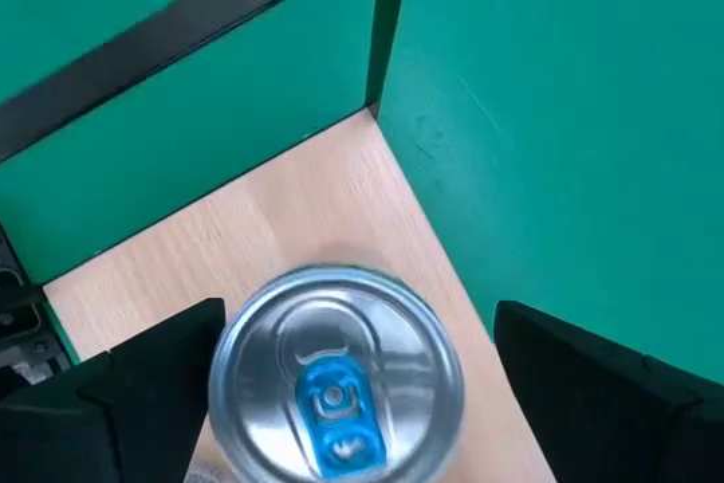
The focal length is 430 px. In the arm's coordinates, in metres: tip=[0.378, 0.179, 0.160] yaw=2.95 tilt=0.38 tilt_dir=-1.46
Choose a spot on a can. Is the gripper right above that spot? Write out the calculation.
Can: pixel (337, 381)
Spot straight below the gripper: (363, 317)
Offset right in the picture ≈ -0.005 m
Offset up in the picture ≈ -0.010 m
Picture right, in the arm's axes = (cos(yaw), sin(yaw)) = (cos(2.95), sin(2.95)) = (-0.982, 0.190)
Picture up, in the arm's axes = (-sin(yaw), cos(yaw)) = (-0.190, -0.982)
Move = offset right * picture right + offset up * picture up = -0.005 * (-0.982, 0.190) + (-0.010) * (-0.190, -0.982) = (0.007, 0.009) m
Goal = tip + move = (0.378, 0.179) + (0.007, 0.009) = (0.385, 0.188) m
Length of the move = sqrt(0.007^2 + 0.009^2) = 0.011 m
Lined up (within 0.02 m)? 0.011 < 0.02, so yes
